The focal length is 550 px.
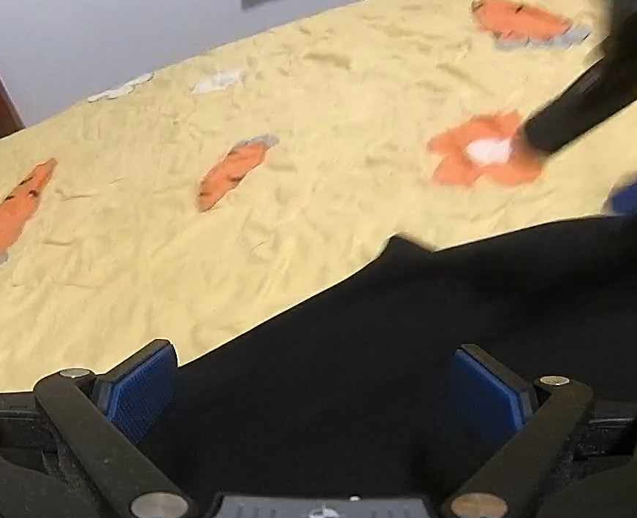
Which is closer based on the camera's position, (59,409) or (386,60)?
(59,409)

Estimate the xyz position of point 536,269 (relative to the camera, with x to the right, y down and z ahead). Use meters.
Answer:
(0.097, 0.006, 0.229)

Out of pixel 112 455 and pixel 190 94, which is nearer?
pixel 112 455

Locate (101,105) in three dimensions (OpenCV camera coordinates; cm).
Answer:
(-29.4, -20.3, 67.6)

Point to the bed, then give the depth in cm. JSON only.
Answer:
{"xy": [256, 141], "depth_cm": 44.5}

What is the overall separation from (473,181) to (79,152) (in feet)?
1.421

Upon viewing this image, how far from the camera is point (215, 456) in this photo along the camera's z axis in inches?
8.16

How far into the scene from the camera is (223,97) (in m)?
0.553

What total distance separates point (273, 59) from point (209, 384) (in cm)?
46.7

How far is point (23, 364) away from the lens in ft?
0.980

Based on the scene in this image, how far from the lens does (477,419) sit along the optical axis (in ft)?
0.380

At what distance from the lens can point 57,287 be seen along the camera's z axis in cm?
35.5

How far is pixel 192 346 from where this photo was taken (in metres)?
0.276

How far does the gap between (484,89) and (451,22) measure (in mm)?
194

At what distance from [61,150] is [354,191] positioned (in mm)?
411

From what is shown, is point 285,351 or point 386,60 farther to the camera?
point 386,60

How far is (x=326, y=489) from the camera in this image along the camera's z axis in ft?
0.583

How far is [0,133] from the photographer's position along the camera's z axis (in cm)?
128.8
